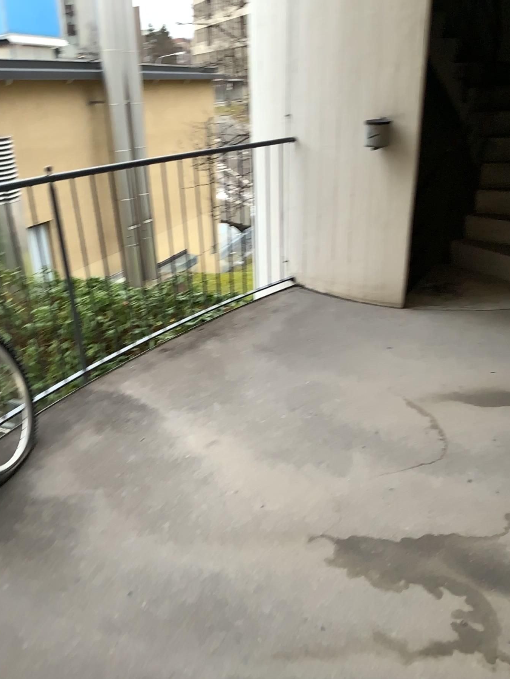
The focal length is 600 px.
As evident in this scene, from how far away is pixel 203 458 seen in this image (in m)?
2.41

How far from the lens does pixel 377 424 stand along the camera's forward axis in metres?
2.65

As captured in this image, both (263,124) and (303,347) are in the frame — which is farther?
(263,124)

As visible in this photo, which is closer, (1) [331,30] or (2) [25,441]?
(2) [25,441]

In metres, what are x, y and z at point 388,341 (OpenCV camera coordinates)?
(0.76, 0.02, 3.46)

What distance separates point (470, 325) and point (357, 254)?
84 centimetres

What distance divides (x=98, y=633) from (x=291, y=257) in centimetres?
309

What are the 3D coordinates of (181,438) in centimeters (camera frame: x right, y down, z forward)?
(-31, 42, 255)

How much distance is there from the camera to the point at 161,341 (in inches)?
137

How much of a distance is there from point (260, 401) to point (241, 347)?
2.11 feet

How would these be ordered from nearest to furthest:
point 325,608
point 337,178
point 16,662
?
point 16,662, point 325,608, point 337,178

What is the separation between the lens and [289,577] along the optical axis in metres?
1.83

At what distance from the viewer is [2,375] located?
2.57m

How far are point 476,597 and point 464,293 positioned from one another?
2.85 metres

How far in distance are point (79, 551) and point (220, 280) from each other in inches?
90.7

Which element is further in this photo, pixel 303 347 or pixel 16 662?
pixel 303 347

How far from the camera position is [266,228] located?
4.40 metres

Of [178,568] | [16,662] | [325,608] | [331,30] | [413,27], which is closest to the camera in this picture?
[16,662]

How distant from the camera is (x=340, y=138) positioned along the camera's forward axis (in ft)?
12.3

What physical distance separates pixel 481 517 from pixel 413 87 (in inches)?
97.4

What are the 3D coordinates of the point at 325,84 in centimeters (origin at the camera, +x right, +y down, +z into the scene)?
(43, -156, 369)

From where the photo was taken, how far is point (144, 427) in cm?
264

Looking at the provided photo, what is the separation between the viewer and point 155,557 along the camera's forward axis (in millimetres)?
1904
